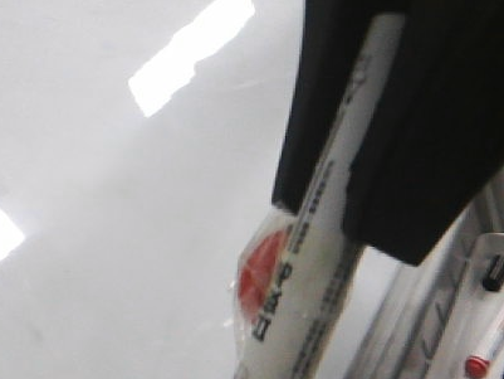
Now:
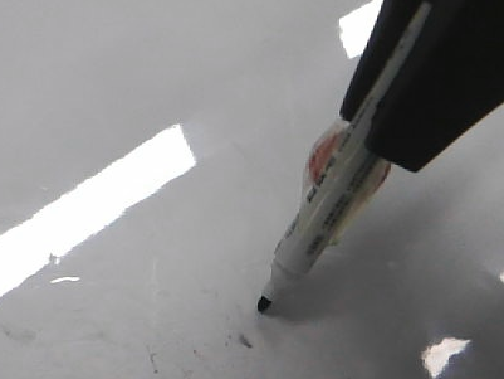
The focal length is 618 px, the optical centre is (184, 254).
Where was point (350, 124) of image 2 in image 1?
moved
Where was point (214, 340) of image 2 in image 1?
out of view
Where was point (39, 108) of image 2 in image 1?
out of view
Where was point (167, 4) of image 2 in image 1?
out of view
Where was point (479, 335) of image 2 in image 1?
out of view
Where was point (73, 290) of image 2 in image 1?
out of view
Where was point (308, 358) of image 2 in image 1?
out of view
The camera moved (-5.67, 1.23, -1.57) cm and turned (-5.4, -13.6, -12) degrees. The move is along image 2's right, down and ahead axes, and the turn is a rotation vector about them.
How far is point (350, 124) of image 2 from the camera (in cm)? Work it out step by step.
In image 1: it moved, so can't triangulate
Depth by eye ≈ 20.6 cm
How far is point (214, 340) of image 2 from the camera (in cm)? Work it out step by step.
In image 1: out of view, so can't triangulate
Depth by eye ≈ 23.9 cm
